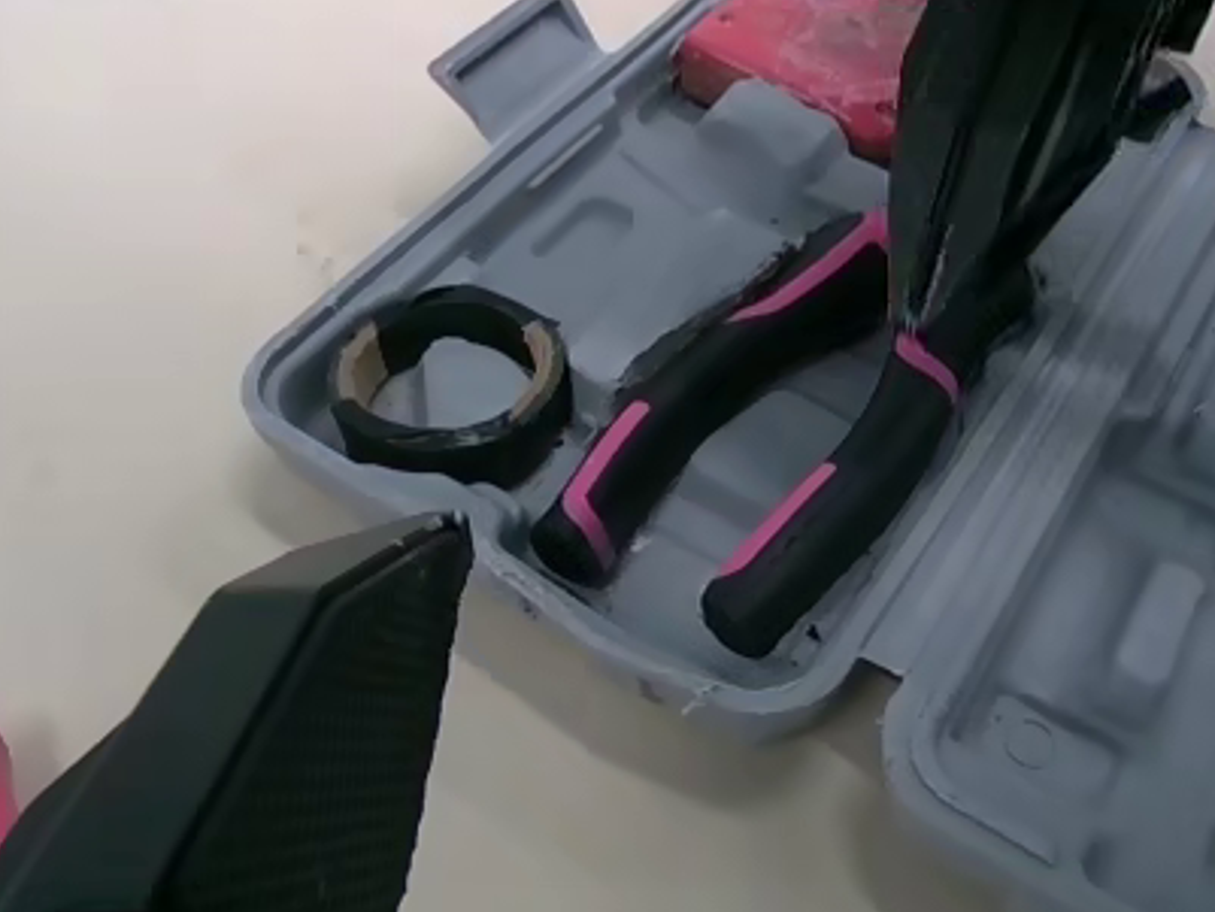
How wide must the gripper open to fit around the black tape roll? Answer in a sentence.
The black tape roll has a width of 4.3 centimeters.
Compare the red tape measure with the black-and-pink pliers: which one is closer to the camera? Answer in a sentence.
Of the red tape measure and the black-and-pink pliers, nearest the camera position is the black-and-pink pliers.
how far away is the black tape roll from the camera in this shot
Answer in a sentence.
The depth of the black tape roll is 20.5 centimeters.
